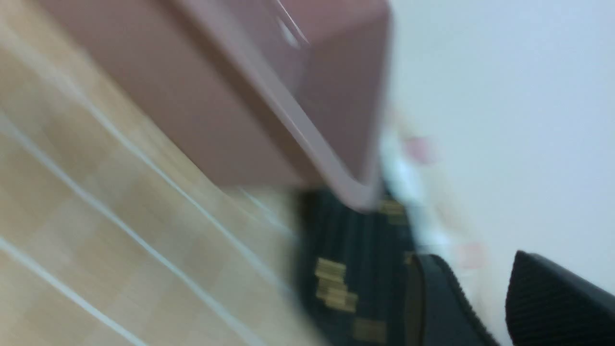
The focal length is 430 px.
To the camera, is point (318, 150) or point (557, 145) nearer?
point (318, 150)

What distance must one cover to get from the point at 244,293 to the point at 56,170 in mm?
125

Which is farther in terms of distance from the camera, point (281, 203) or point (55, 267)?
point (281, 203)

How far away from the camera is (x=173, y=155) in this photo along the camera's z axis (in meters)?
0.24

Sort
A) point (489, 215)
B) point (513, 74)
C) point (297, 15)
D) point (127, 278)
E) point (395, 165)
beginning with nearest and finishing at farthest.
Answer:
point (127, 278) → point (297, 15) → point (395, 165) → point (513, 74) → point (489, 215)

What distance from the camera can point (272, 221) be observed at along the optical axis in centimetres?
30.7

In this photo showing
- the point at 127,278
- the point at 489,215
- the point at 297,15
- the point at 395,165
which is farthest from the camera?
the point at 489,215

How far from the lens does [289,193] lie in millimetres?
339

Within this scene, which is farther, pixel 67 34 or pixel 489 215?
pixel 489 215

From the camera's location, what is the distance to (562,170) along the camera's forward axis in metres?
0.68

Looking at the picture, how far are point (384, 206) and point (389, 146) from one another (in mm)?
91

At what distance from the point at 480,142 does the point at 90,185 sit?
608 millimetres

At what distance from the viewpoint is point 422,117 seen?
0.67 m

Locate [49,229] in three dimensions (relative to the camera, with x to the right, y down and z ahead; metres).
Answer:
(-0.101, 0.020, 0.170)

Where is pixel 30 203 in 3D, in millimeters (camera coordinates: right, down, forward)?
(-107, 9, 166)

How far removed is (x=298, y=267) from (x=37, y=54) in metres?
0.20

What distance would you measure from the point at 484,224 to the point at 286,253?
0.57m

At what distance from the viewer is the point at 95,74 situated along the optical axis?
0.712 feet

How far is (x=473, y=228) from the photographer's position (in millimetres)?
788

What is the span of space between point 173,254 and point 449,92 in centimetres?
51.9

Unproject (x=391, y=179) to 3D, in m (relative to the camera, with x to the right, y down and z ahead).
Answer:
(0.097, 0.001, 0.510)

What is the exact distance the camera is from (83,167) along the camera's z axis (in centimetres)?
19.2

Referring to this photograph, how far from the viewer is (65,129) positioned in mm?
191
